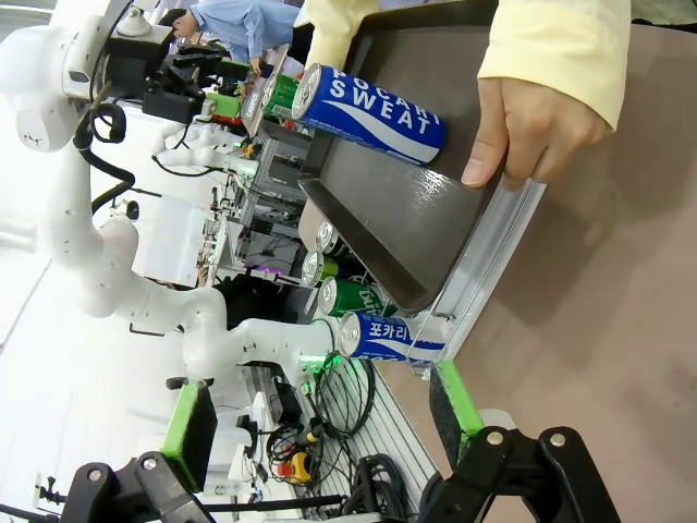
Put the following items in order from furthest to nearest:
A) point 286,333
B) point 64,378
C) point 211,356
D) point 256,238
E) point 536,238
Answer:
point 256,238 → point 64,378 → point 286,333 → point 211,356 → point 536,238

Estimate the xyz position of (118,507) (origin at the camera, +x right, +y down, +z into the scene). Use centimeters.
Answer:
(-6.2, 6.3, 7.9)

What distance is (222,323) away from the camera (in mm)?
922

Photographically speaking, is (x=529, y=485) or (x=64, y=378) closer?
(x=529, y=485)

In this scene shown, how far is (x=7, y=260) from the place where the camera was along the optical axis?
3.02m

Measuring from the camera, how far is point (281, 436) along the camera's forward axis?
3.790ft

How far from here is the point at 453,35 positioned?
0.35m

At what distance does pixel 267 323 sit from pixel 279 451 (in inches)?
16.85

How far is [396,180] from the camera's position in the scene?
1.361ft

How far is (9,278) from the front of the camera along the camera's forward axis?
288.1 centimetres

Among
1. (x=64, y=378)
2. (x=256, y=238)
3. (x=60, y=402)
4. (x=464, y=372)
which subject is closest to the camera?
(x=464, y=372)

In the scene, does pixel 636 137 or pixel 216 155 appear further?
pixel 216 155

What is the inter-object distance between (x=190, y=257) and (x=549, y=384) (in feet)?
8.65

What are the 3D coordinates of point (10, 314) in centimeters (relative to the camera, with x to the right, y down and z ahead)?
(-304.2, 40.5, 259.4)

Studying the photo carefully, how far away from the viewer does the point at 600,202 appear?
13.46 inches

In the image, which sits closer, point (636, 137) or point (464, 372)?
point (636, 137)

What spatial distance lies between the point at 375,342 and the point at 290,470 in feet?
2.56

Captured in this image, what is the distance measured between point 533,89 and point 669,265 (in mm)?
212

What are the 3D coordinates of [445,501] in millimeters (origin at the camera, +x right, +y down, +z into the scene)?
(21, 51, 75)

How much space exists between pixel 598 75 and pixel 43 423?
3245 millimetres

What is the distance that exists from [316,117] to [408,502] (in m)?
0.71

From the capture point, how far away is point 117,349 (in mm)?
3144

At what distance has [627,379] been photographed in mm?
283
